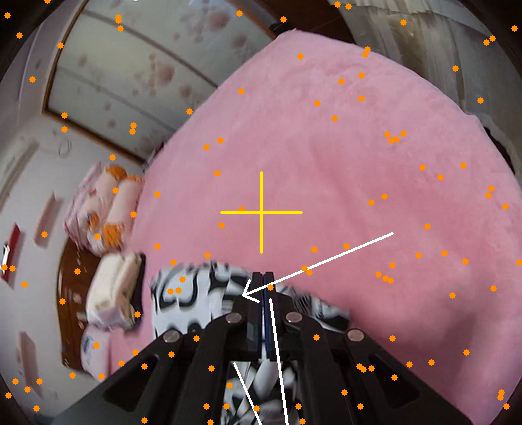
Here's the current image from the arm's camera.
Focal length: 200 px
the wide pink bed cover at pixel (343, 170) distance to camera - 10.3 inches
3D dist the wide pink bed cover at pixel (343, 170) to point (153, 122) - 88.2 inches
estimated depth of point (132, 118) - 65.5 inches
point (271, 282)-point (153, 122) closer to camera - point (271, 282)
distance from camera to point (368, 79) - 10.7 inches
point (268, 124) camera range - 17.1 inches
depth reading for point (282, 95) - 17.5 inches
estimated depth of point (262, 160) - 15.5 inches
